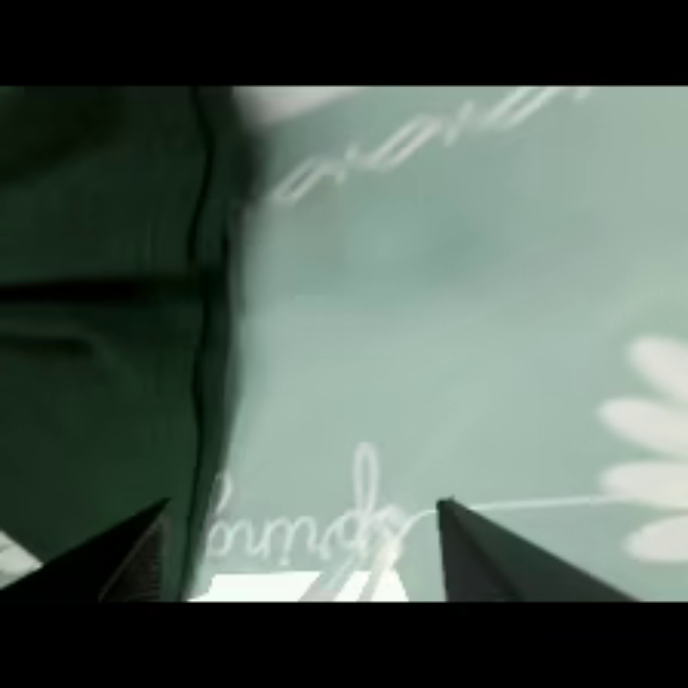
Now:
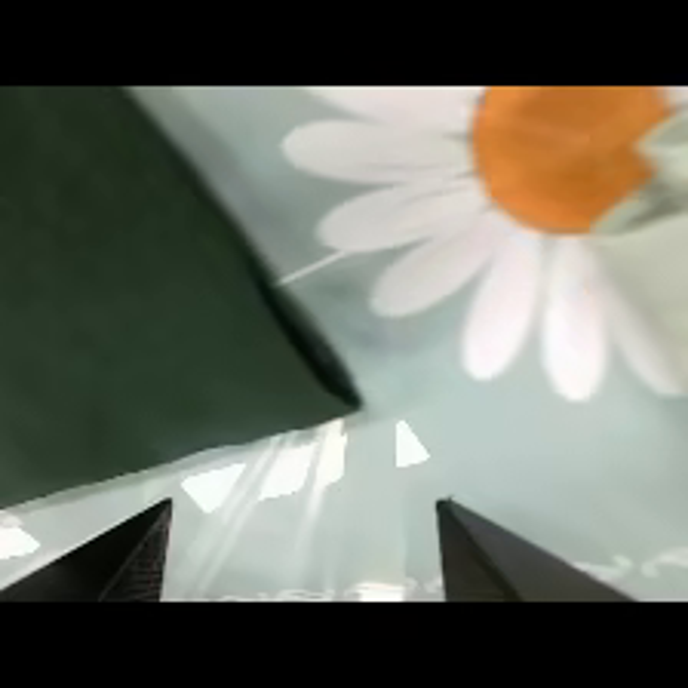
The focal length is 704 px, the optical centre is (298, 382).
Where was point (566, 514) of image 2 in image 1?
out of view
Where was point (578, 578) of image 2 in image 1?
on the gripper
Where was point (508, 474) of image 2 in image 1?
out of view
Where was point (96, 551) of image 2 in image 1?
on the gripper
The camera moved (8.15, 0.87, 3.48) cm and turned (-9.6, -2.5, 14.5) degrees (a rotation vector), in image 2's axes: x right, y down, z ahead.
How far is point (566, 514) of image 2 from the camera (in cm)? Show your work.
Match in image 1: out of view, so can't triangulate
Estimated depth ≈ 21.8 cm
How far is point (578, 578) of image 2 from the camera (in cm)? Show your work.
Match in image 1: it moves with the camera, so can't triangulate
Estimated depth ≈ 14.2 cm
